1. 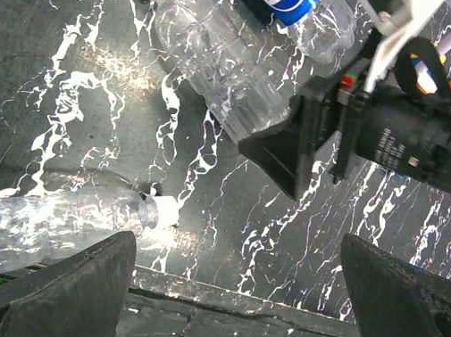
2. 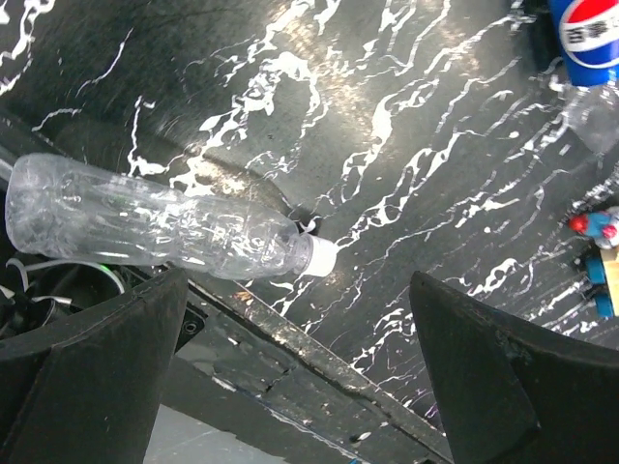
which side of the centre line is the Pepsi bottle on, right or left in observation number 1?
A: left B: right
B: right
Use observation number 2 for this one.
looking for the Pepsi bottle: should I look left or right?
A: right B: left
A: right
